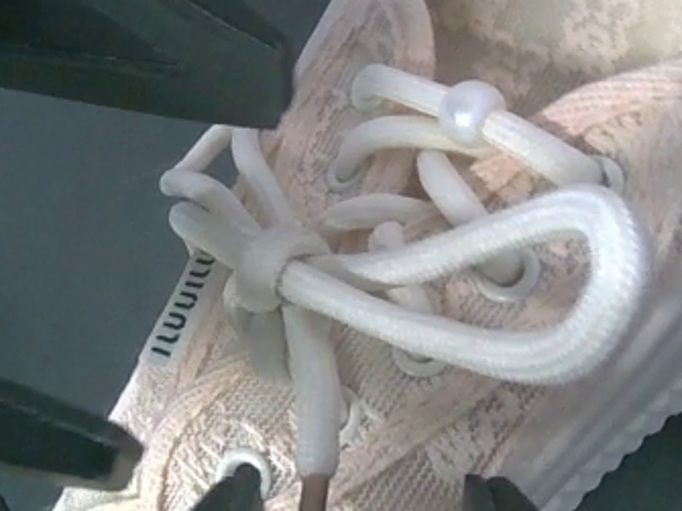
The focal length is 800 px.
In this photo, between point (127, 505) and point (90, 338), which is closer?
point (127, 505)

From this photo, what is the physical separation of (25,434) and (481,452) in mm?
57

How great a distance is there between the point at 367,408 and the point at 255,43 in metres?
0.05

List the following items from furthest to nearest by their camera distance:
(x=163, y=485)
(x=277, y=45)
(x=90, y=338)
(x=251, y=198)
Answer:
(x=90, y=338) → (x=251, y=198) → (x=163, y=485) → (x=277, y=45)

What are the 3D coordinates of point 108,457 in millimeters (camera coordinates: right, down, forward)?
(-25, 22, 85)

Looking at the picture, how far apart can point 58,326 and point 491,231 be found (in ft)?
0.67

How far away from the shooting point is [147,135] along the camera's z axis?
0.833 ft

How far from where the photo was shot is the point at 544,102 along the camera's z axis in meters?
0.13

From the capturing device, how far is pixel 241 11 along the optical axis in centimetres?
9.7

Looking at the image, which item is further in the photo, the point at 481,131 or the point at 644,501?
the point at 644,501

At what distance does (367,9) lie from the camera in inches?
5.52

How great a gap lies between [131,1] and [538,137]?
0.06 meters

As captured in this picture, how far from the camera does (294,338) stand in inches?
4.26

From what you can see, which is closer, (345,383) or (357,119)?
(345,383)

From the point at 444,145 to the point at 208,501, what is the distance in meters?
0.06

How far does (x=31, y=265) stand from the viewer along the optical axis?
282 mm

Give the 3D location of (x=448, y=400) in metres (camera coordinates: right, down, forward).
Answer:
(0.014, 0.019, 0.107)

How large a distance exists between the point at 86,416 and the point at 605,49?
3.72 inches

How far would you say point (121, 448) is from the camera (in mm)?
87

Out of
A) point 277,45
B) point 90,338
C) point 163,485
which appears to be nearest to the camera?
point 277,45

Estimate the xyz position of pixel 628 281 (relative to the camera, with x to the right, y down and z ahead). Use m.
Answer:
(0.030, 0.003, 0.084)

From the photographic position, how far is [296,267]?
0.10 meters

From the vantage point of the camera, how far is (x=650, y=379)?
4.36 inches
